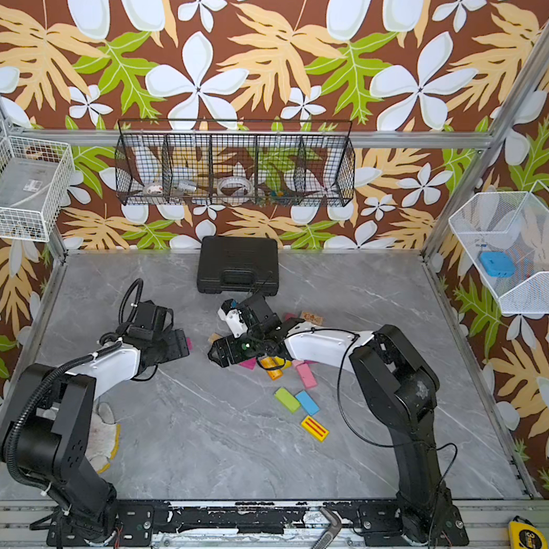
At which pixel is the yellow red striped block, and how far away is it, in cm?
(321, 433), 87.2 cm
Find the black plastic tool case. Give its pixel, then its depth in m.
(247, 265), 1.144 m
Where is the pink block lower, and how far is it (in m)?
(309, 381), 0.942 m
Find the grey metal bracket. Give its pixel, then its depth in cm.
(334, 523), 75.2 cm
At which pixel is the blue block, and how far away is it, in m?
(311, 407), 0.906 m
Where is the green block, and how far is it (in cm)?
(285, 398), 91.7 cm
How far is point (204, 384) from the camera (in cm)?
94.7
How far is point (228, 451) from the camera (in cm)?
85.2
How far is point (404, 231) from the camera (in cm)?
121.6
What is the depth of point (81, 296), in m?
1.12
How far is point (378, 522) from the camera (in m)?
0.76
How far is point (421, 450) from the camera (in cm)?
58.8
